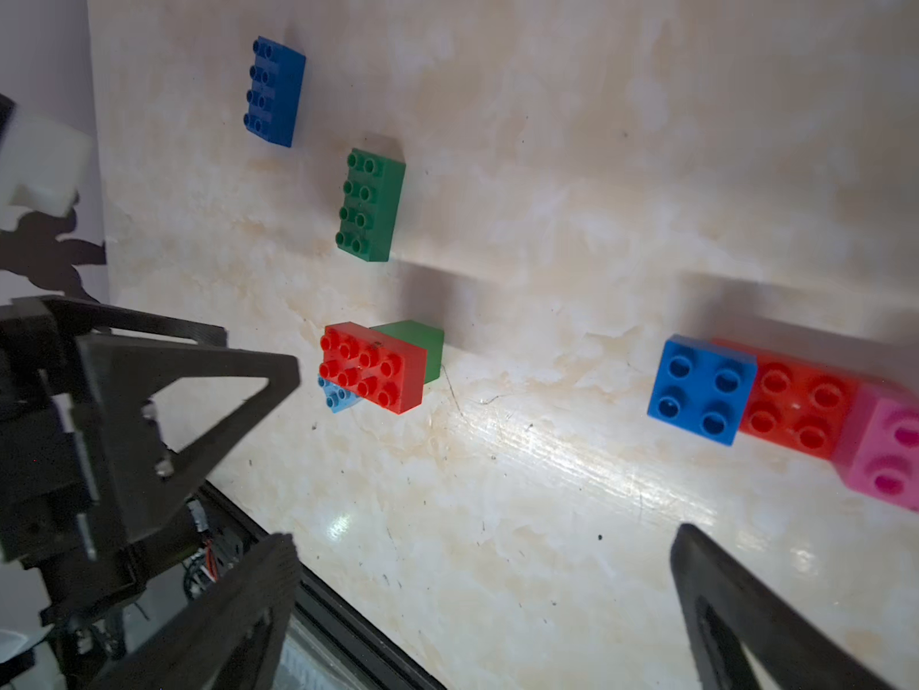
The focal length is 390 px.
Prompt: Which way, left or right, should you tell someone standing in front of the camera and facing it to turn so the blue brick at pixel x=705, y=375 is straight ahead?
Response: Left.

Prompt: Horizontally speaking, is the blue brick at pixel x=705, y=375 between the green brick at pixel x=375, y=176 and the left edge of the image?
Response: No.

